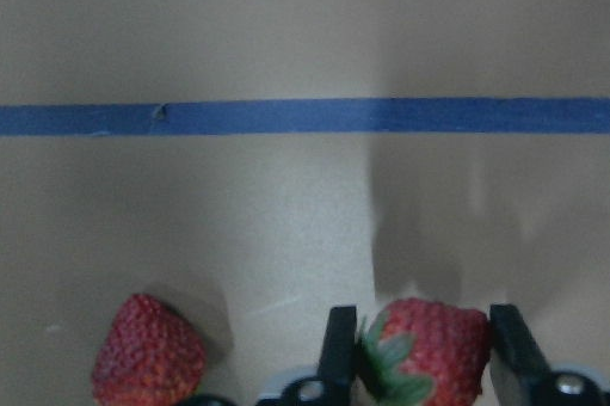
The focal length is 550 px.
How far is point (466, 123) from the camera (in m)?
0.152
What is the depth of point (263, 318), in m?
0.176
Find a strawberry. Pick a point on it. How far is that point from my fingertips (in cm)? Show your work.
Where the fingertips would meet: pixel (423, 339), depth ≈ 16.0 cm
Strawberry: pixel (149, 362), depth ≈ 15.9 cm
Ahead = object depth − fingertip depth = 15.9 − 16.0 = -0.1 cm
Right of the fingertips ≈ -7.9 cm
Down from the fingertips ≈ 0.6 cm
Straight-line distance = √(ahead² + right² + down²) = √((-0.1)² + (-7.9)² + 0.6²) = 7.9 cm
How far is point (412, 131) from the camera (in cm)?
15.5
